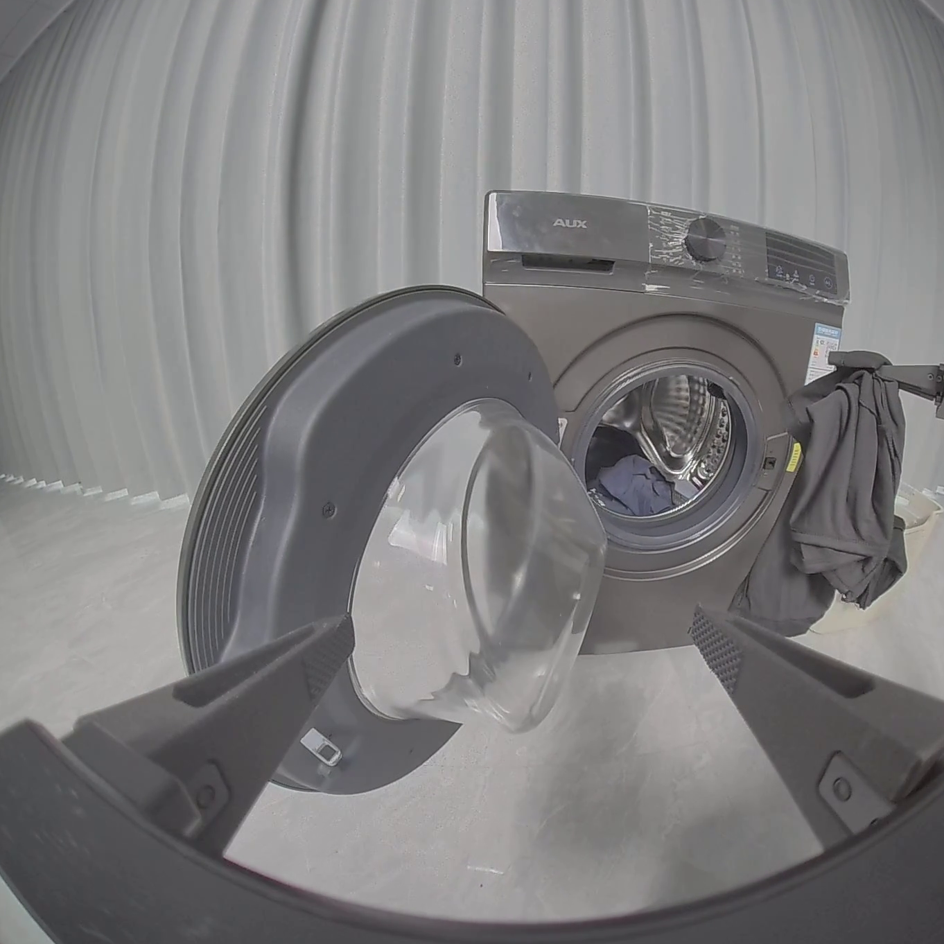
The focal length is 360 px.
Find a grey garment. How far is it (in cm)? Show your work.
Position in the image: (633, 481)
Opposite edges: (610, 498), (662, 476)
Size in the image = sqrt((662 - 610)^2 + (498 - 476)^2) = 56 px
Real size ≈ 12.1 cm
Depth = focal length * real size / size in the image = 360 * 12.1 / 56 = 77.8 cm
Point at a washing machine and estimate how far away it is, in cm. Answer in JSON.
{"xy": [675, 326], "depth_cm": 47.5}
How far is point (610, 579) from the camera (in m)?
0.615
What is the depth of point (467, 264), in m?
0.919
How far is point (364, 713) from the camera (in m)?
0.195
